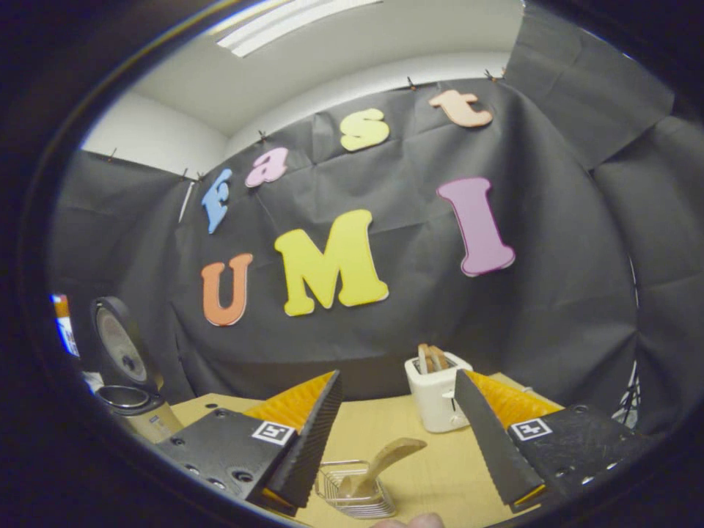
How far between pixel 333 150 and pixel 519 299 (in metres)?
0.885

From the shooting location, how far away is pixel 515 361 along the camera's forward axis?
49.9cm

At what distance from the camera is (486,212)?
57.2 centimetres

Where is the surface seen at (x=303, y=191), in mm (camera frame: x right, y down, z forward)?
(-188, -314, 865)

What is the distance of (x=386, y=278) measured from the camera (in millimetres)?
647

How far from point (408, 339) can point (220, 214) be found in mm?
1079

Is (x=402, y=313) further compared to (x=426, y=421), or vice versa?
(x=402, y=313)

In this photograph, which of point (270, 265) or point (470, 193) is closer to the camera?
point (470, 193)

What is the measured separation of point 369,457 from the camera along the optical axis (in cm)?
31.2

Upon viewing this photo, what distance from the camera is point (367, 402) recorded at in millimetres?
613

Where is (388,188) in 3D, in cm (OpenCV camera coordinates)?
(10.6, -27.4, 71.9)

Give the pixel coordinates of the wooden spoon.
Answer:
(381, 463)

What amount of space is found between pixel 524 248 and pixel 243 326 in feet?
3.200

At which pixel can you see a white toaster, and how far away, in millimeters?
(437,392), 350 millimeters

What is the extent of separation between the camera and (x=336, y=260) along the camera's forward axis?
28.36 inches

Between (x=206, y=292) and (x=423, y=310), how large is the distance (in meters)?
0.930

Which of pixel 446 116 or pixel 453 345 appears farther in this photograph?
pixel 446 116

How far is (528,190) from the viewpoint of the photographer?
0.543 metres

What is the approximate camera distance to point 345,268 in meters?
0.702

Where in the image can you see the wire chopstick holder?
[356,496]
